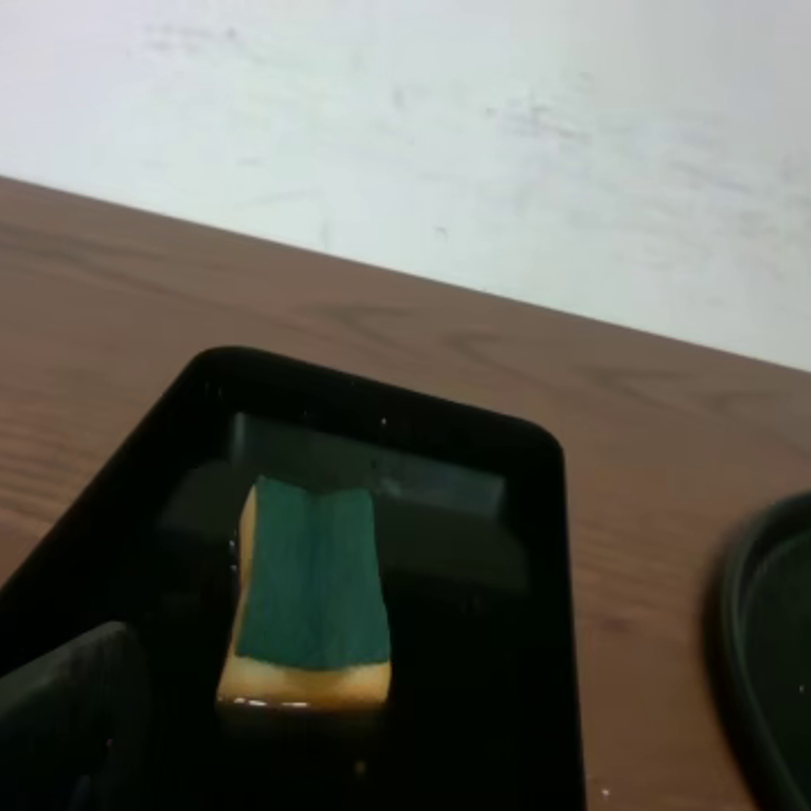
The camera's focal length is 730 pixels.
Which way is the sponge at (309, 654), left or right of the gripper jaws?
Going by the photo, left.
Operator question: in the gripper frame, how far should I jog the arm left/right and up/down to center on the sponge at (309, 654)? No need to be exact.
Move the gripper 0.06 meters to the left and 0.12 meters down.
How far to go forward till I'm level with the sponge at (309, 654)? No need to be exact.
Roughly 0.12 meters.
